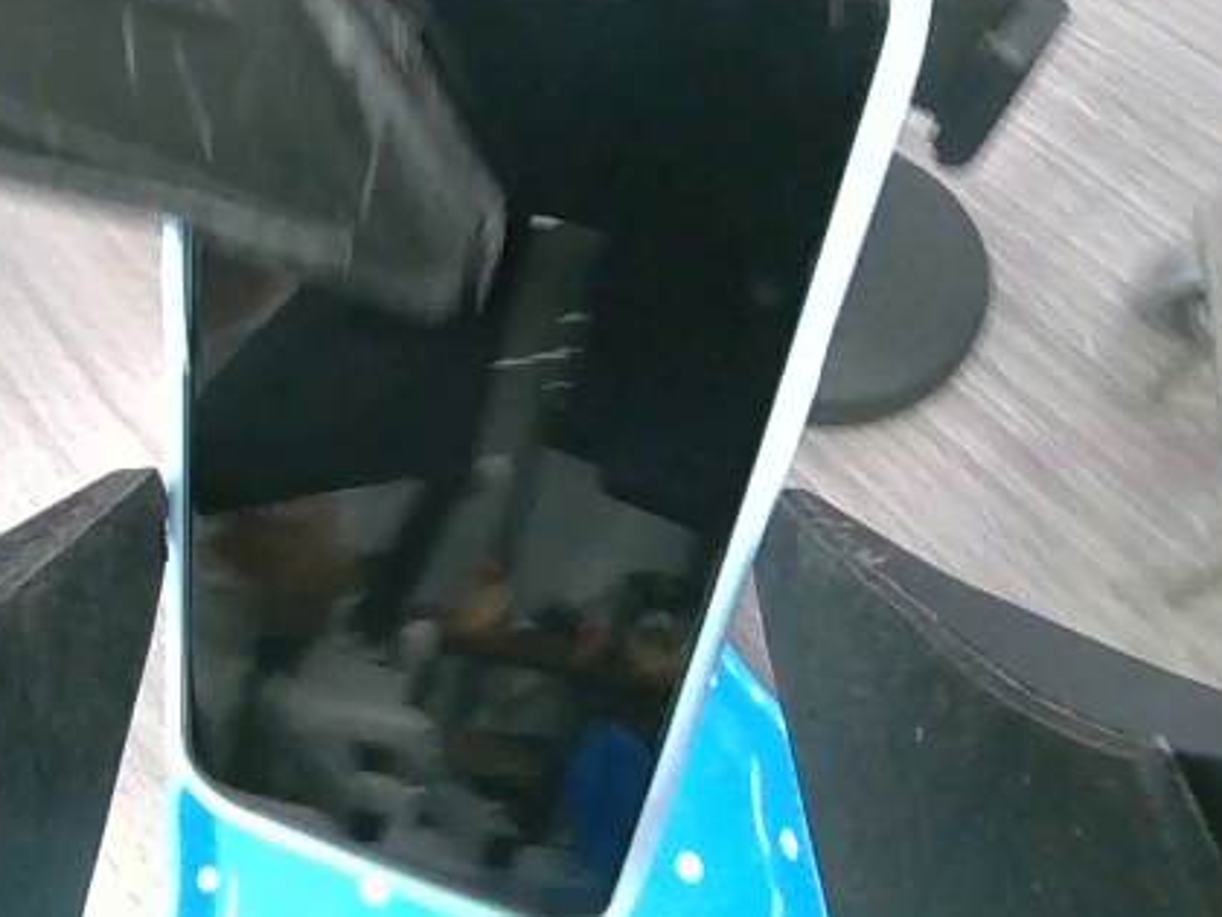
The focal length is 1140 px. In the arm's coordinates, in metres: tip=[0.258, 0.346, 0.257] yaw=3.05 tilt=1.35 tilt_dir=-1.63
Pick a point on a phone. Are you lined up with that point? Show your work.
Phone: at (466, 534)
Where the gripper would land if it went straight down: (454, 511)
Offset right in the image ≈ 0.004 m
Offset up in the image ≈ -0.006 m
Image right, in the arm's axes = (cos(yaw), sin(yaw)) = (cos(3.05), sin(3.05)) = (-0.996, 0.091)
Image up, in the arm's axes = (-sin(yaw), cos(yaw)) = (-0.091, -0.996)
Move = offset right * image right + offset up * image up = 0.004 * (-0.996, 0.091) + (-0.006) * (-0.091, -0.996) = (-0.003, 0.006) m
New position = tip + move = (0.258, 0.346) + (-0.003, 0.006) = (0.255, 0.352) m
Distance to move = sqrt((-0.003)^2 + 0.006^2) = 0.007 m
Lined up (within 0.02 m)? 0.007 < 0.02, so yes
